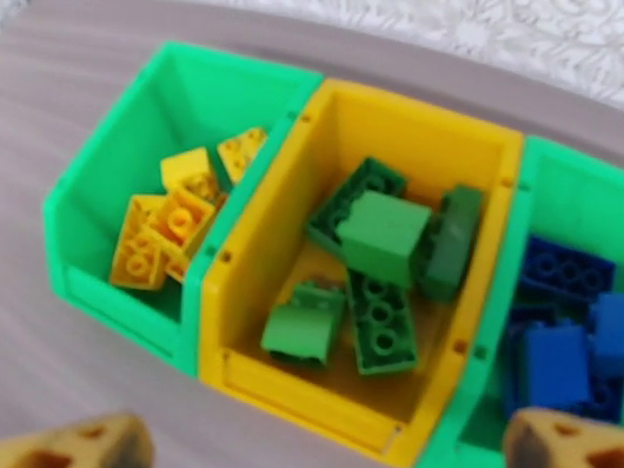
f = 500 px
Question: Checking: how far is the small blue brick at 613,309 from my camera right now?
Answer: 0.210 metres

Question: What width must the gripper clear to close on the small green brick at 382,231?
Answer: 0.043 metres

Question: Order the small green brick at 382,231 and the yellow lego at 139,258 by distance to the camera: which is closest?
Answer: The small green brick

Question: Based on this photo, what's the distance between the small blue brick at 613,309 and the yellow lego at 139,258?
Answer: 0.275 metres

